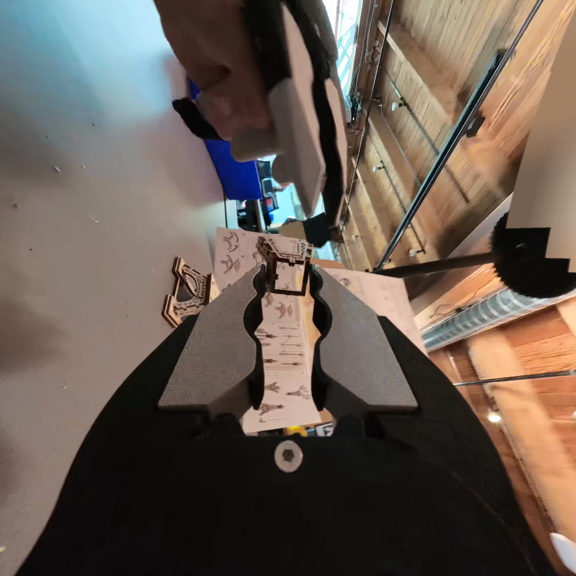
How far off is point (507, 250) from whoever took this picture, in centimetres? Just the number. 101.2
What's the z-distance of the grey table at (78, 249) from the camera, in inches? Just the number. 5.7
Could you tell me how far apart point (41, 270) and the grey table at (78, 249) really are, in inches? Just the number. 1.1
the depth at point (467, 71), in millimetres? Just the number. 2895
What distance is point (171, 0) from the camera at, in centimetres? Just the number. 14.8
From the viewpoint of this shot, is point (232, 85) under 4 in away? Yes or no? No
